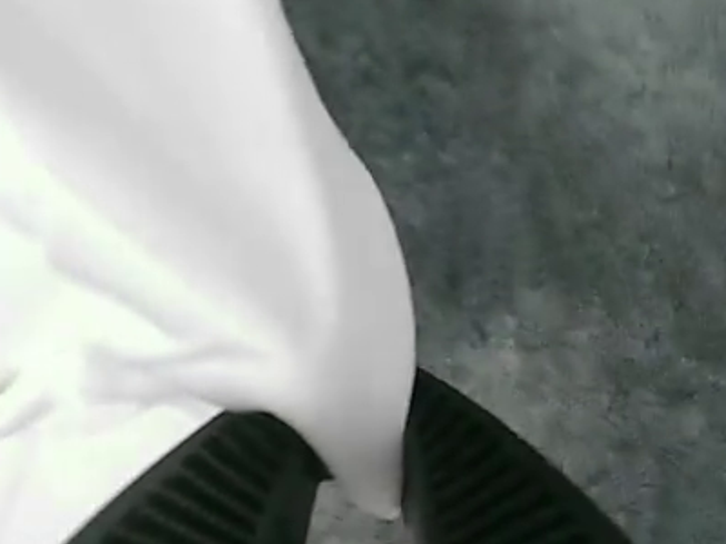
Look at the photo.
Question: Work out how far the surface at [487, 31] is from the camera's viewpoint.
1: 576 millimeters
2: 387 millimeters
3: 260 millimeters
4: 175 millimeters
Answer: 4

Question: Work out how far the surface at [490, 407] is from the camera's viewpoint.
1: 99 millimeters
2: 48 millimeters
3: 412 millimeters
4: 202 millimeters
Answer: 4

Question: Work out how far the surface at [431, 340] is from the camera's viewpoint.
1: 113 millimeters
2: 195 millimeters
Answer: 2

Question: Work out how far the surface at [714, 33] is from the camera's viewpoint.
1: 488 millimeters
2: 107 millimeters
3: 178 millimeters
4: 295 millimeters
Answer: 3

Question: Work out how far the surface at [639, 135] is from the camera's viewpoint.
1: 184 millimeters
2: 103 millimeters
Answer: 1

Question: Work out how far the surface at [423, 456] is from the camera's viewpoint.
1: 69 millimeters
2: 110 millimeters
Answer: 2

